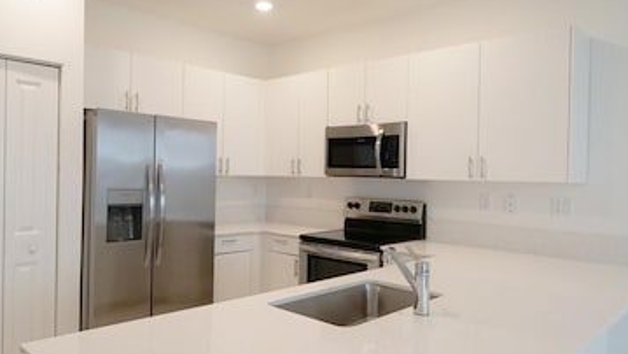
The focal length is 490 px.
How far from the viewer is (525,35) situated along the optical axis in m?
2.89

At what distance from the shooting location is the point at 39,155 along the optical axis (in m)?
2.78

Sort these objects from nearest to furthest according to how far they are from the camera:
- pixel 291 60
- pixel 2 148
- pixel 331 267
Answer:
pixel 2 148, pixel 331 267, pixel 291 60

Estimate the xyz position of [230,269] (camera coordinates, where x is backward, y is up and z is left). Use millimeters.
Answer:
(-3917, -744, 687)

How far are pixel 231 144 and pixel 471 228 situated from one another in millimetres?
2071

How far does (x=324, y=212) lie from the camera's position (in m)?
4.41

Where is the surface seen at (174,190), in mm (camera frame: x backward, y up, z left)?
(-3356, -92, 981)

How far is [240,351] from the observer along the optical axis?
1373 millimetres

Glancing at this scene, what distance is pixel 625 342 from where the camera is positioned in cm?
292

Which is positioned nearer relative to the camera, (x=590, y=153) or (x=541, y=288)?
(x=541, y=288)

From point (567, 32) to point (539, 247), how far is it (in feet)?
4.34

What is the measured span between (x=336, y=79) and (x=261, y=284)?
1826 millimetres

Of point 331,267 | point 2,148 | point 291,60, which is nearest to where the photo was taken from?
point 2,148

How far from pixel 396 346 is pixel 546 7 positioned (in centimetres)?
269

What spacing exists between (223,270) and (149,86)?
154cm

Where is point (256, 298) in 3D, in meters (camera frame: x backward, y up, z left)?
(-1.93, -0.48, 0.23)

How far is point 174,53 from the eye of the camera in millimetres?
4247

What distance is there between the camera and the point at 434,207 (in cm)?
368

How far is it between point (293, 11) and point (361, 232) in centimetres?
185

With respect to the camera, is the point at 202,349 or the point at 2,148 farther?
the point at 2,148

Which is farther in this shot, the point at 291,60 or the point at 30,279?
the point at 291,60

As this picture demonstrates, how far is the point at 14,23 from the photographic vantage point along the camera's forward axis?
8.67 feet

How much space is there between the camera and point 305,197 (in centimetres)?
459
